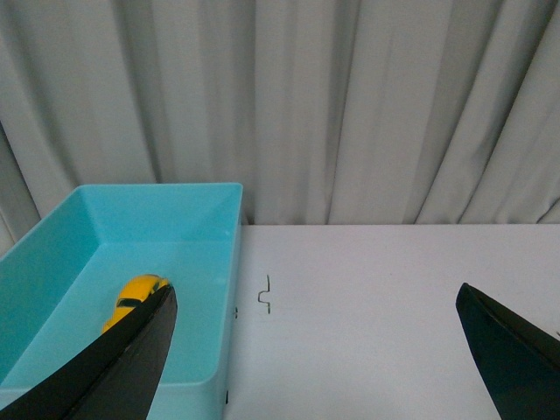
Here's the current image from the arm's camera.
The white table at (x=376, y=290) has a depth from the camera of 19 in.
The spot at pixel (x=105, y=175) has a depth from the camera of 21 in.
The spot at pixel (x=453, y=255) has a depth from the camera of 22 in.
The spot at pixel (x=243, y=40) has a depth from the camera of 18 in.
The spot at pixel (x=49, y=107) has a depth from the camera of 19 in.
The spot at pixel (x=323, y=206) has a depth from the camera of 23 in.
